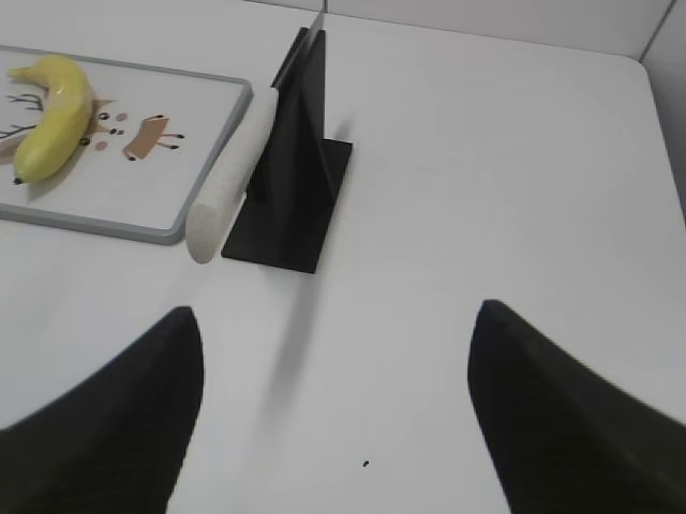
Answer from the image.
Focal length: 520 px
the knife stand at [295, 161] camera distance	408 mm
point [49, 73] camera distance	518 mm
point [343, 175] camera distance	490 mm
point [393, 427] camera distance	348 mm
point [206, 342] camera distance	382 mm
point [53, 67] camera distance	521 mm
